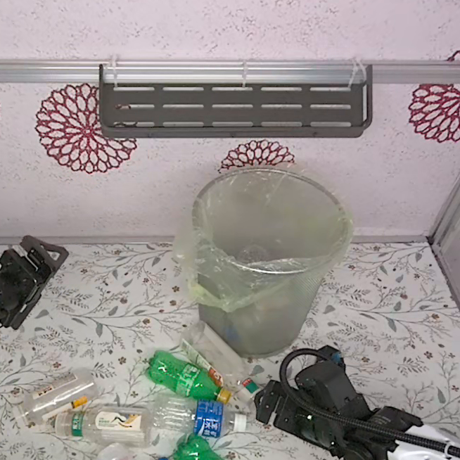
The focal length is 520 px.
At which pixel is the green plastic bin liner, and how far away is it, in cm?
(250, 238), 99.1 cm
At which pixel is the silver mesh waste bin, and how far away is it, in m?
(266, 247), 1.014 m
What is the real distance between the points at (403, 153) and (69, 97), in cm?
70.2
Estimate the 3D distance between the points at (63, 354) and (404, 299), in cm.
73.1
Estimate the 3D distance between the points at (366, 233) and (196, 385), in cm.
63.2
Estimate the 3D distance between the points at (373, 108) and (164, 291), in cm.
54.0
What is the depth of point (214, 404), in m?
0.904
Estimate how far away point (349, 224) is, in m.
0.868
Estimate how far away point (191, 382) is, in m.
0.932
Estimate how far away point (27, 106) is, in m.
1.020
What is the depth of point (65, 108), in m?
1.023
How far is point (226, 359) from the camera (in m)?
1.017
